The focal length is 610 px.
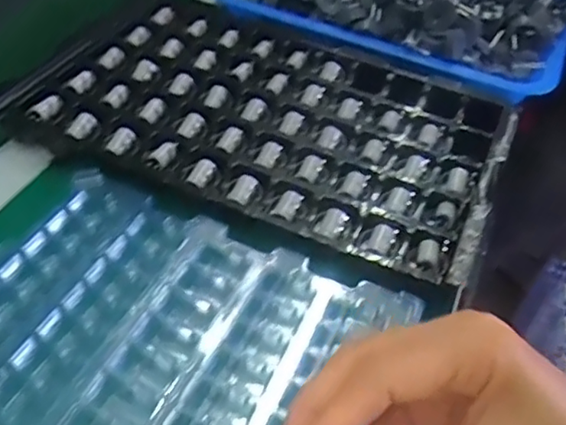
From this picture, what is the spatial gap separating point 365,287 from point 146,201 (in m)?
0.150

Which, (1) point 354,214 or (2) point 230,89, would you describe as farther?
(2) point 230,89

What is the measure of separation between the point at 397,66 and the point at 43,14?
0.919m

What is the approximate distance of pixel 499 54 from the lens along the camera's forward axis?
53.8 cm

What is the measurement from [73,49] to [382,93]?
9.68 inches

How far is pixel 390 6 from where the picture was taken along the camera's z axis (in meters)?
0.536

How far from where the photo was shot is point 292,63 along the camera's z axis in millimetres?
514

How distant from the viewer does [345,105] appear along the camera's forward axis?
1.570 ft

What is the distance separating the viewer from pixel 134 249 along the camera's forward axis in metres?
0.366

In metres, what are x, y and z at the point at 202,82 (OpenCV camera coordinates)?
(-0.064, -0.103, 0.484)

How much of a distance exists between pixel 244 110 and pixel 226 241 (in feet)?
0.441

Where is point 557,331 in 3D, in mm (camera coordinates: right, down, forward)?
(246, 107, 542)

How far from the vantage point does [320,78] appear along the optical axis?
1.607 feet

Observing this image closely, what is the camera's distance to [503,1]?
0.546m

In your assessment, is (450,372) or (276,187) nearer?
(450,372)

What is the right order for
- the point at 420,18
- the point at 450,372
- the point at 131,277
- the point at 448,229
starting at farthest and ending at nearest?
the point at 420,18, the point at 448,229, the point at 131,277, the point at 450,372

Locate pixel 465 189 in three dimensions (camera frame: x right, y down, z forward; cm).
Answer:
(12.6, -1.5, 41.8)

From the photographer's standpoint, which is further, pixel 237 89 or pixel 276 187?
pixel 237 89

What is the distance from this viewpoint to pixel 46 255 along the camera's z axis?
35.5 centimetres

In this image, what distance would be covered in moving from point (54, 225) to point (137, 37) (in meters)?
0.209

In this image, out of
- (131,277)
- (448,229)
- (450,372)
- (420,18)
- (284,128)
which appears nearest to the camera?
(450,372)

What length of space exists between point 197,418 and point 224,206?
138 millimetres

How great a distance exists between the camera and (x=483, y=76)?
50.8 centimetres
